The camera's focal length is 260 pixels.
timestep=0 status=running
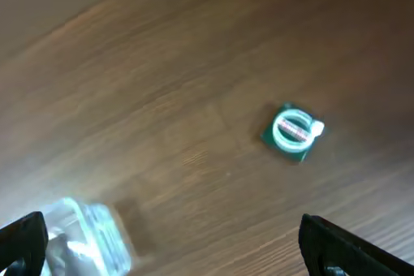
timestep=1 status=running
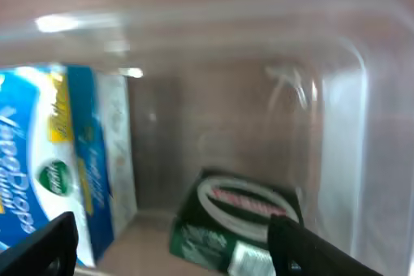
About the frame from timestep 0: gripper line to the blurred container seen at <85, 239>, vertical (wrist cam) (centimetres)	down 20.3
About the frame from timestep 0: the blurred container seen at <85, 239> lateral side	left
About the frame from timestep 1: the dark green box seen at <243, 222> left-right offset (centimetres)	right 3.1
